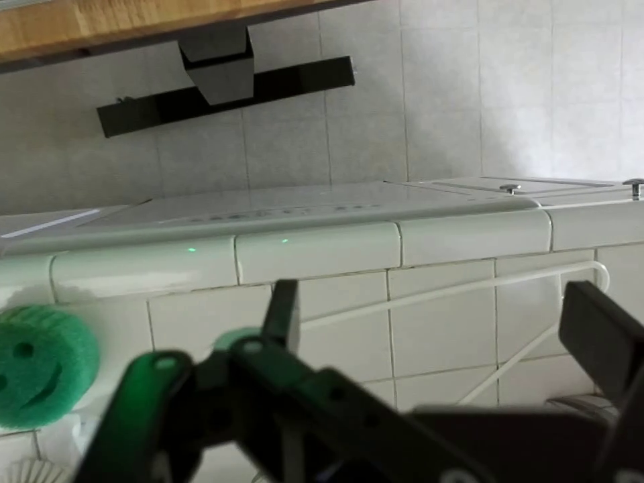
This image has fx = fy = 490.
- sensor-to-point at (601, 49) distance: 148.5 centimeters.
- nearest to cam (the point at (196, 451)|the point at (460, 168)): The point at (196, 451).
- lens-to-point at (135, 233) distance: 49.8 centimeters.
